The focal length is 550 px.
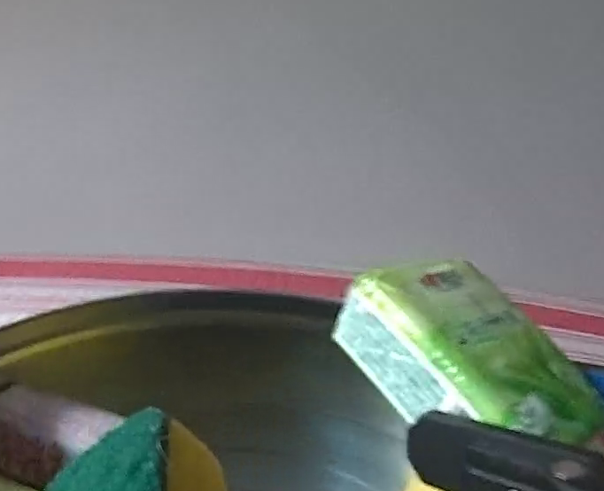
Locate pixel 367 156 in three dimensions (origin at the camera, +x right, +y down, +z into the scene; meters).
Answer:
(0.059, -0.078, 0.471)

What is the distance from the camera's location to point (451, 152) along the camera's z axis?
18.45 inches

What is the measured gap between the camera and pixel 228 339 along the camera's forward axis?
0.235 meters

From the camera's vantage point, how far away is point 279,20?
43.4cm

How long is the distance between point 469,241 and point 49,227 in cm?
39.7

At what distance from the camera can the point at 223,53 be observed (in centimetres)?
44.2

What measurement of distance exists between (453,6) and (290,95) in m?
0.167

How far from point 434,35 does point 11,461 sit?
437 millimetres

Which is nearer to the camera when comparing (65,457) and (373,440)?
(65,457)

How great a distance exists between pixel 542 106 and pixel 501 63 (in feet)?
0.169

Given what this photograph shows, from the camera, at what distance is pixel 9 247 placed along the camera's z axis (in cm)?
49.1

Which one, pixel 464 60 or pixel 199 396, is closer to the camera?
pixel 199 396

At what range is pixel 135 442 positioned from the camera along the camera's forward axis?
0.109 metres

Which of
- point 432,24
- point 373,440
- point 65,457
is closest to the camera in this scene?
point 65,457

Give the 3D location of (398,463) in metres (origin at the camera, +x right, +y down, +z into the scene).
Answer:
(0.041, 0.081, 0.201)

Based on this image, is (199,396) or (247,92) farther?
(247,92)

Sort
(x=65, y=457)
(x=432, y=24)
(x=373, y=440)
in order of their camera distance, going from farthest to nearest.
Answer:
(x=432, y=24), (x=373, y=440), (x=65, y=457)

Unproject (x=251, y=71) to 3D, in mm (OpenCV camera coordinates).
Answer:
(-35, -148, 448)

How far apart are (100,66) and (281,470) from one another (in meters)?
0.380

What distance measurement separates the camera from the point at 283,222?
49.0 cm

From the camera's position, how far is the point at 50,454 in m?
0.174

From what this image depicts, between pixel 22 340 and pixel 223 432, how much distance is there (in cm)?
9.4

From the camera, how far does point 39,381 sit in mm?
201
